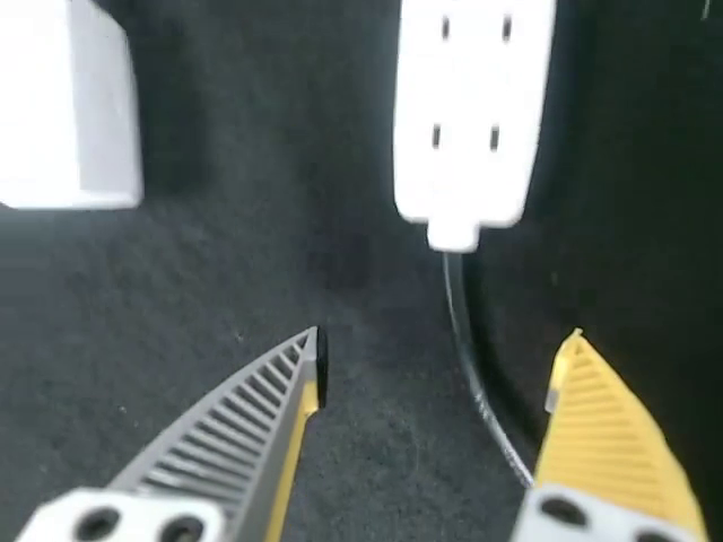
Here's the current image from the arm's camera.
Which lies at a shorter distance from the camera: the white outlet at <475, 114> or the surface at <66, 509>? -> The surface at <66, 509> is closest.
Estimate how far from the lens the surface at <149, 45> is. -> 13.6cm or so.
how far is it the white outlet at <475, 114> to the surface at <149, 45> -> I get 8.7cm.
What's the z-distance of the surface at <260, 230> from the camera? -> The camera is 14.0cm from the surface at <260, 230>.
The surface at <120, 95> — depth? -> Roughly 13.0cm from the viewpoint.
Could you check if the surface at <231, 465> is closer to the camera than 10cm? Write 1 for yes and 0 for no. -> 1
